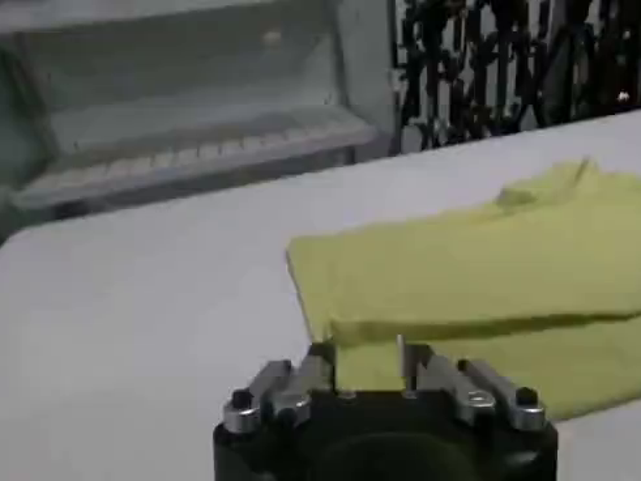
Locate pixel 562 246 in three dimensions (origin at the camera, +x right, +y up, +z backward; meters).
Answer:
(0.237, -0.006, -0.409)

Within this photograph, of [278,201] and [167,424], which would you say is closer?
[167,424]

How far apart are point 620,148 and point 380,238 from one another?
445mm

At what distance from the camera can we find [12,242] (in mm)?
624

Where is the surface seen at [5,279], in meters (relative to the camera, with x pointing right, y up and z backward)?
(-0.369, -0.046, -0.524)

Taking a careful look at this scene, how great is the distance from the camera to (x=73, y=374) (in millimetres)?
354

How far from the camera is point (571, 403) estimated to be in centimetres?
25.7

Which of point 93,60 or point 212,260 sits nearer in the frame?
point 212,260

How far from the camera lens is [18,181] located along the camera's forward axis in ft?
3.613

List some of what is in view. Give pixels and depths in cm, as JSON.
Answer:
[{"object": "shirt", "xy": [513, 263], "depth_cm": 39.6}]

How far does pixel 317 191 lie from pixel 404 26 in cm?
98.4

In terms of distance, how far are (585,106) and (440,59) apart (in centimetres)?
57.9

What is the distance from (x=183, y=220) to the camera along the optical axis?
0.611 m

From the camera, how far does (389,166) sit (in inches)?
27.24

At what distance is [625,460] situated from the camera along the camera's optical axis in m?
0.222

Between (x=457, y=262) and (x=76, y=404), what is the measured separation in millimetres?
341

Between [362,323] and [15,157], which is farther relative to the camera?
[15,157]

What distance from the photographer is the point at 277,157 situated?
44.58 inches
